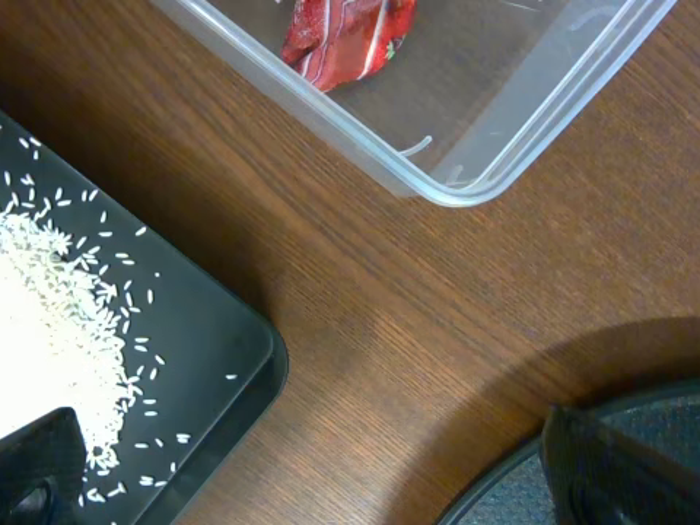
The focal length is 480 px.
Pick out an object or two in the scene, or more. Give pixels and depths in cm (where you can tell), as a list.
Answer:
- red wrapper (346,35): 21.7 cm
- clear box (534,131)
- shallow black tray (213,315): 23.8 cm

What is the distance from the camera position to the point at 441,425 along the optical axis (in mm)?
256

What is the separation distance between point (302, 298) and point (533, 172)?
0.452 ft

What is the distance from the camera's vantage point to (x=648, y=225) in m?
0.262

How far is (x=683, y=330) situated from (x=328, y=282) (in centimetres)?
19.4

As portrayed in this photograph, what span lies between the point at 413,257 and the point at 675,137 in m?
0.154

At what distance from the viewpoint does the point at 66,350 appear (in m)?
0.232

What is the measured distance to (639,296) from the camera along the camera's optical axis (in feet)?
0.864

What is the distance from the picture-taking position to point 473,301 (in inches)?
10.04

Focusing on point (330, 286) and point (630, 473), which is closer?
point (630, 473)

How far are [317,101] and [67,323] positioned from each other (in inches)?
6.95

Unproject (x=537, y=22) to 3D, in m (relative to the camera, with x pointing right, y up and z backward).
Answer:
(0.097, 0.125, -0.253)

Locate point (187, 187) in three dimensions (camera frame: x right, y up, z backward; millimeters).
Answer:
(-84, 39, -240)

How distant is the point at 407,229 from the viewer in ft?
0.822

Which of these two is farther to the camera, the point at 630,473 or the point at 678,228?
the point at 678,228

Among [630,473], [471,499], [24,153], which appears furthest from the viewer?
[471,499]

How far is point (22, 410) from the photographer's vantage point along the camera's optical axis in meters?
0.231

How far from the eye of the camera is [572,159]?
0.844 ft
